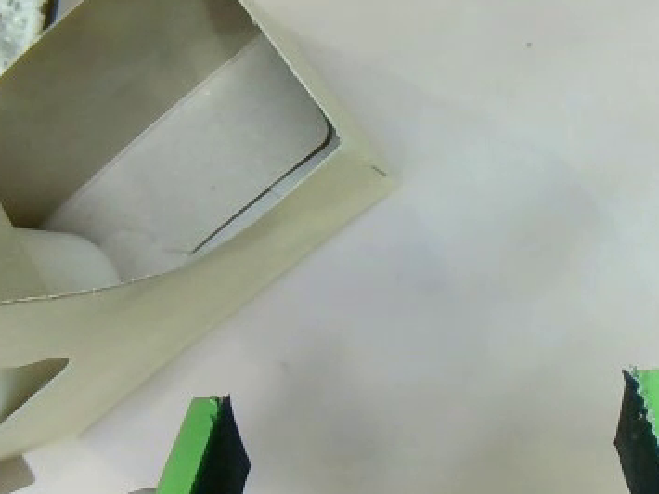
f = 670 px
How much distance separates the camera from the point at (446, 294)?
23.6 cm

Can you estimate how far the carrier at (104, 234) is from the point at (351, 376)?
11.8 cm

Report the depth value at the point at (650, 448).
10.7 cm

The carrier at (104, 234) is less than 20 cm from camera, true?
No

